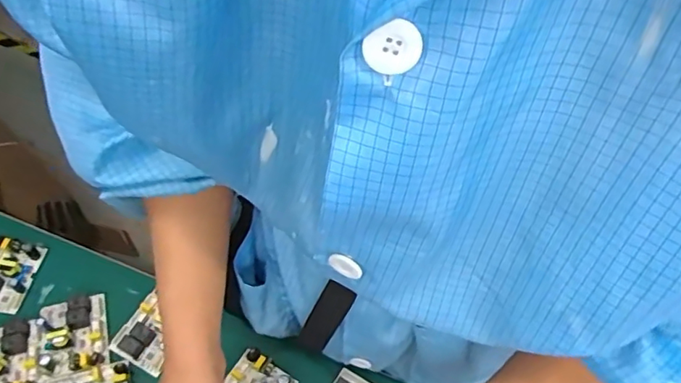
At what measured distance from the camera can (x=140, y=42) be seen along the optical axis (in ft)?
0.704

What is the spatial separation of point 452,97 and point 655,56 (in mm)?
67

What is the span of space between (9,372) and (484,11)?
56.1 centimetres

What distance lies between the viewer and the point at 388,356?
456 mm

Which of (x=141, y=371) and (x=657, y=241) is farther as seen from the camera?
(x=141, y=371)

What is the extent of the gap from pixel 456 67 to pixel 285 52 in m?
0.106

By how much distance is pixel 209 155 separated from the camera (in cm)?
30.4

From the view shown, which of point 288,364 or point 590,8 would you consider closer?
point 590,8

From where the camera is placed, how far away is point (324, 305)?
0.405 metres

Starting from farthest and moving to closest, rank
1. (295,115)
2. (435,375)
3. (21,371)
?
(21,371) → (435,375) → (295,115)

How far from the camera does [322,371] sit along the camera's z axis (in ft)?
1.749

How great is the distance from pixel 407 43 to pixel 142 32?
10.4cm

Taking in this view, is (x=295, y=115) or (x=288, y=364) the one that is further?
(x=288, y=364)

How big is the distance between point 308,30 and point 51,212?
3.152 feet

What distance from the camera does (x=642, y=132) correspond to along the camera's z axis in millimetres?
204

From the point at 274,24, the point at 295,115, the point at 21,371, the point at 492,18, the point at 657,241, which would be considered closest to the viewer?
the point at 492,18

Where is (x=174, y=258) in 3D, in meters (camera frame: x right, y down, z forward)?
(-0.117, 0.047, 0.376)

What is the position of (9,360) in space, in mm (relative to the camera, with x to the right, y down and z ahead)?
(-330, 169, 524)

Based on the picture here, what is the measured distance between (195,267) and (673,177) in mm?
295

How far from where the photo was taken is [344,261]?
28.9 cm

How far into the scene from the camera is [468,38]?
0.181 m

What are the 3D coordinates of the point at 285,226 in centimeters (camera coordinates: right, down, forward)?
(-3.6, 2.3, 34.4)

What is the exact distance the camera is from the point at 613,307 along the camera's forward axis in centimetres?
23.0
